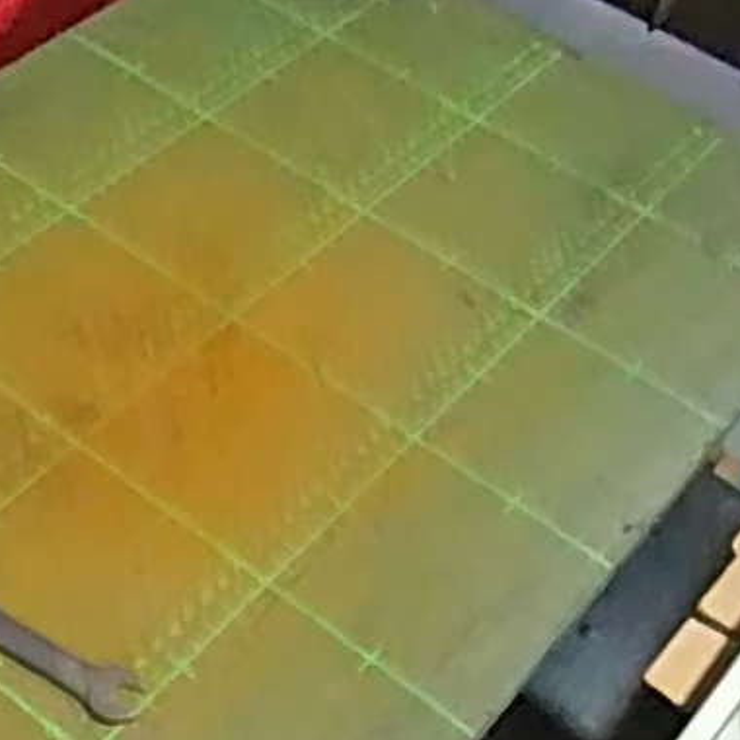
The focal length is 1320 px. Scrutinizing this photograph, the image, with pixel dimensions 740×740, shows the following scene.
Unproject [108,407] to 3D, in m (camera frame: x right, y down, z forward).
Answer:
(-0.110, 0.016, 0.551)

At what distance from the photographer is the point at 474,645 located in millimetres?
504

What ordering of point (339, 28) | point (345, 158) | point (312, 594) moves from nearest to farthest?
point (312, 594) → point (345, 158) → point (339, 28)

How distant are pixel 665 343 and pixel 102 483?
0.270 metres

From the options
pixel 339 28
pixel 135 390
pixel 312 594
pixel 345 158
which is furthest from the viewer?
pixel 339 28

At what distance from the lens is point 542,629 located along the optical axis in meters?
0.515

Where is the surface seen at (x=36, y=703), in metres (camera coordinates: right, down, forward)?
(-0.119, 0.119, 0.456)

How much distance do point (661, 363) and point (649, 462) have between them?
6.0 cm

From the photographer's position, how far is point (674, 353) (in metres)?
0.631

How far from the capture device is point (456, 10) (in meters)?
0.789

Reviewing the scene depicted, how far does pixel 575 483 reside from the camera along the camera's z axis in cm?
56.9

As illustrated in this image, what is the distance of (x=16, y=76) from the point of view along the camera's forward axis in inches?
27.29

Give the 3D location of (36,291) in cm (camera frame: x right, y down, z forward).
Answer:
(-15.0, -3.6, 59.3)

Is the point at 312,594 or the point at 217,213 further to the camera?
the point at 217,213

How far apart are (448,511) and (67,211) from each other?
23.6cm

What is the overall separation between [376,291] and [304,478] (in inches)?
4.57

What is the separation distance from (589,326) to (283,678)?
24.0 cm

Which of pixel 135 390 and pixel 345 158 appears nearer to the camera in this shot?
pixel 135 390

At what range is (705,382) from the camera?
624mm

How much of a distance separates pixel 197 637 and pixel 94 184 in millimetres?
255

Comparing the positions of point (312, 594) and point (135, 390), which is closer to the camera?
point (312, 594)

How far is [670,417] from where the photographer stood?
0.607 metres

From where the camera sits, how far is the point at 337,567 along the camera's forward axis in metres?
0.522
